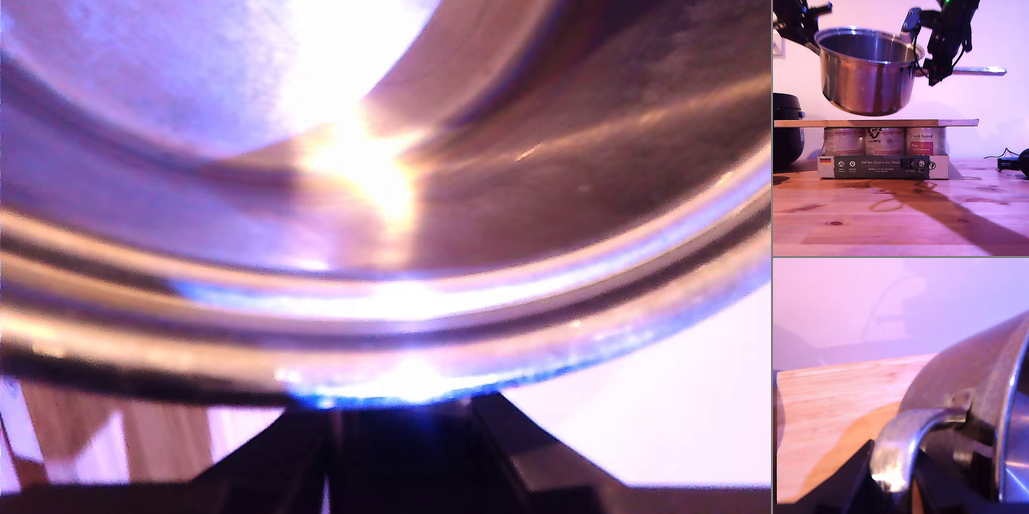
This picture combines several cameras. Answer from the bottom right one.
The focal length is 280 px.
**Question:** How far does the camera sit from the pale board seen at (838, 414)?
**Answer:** Approximately 33.7cm.

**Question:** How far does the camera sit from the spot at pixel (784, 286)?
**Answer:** Approximately 39.3cm.

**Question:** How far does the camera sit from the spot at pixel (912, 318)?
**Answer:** Approximately 50.1cm.

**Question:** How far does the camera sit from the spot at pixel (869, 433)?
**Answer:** Approximately 32.6cm.

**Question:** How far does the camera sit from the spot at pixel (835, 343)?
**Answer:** Approximately 49.1cm.

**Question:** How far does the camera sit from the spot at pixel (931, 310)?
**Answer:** Approximately 50.3cm.

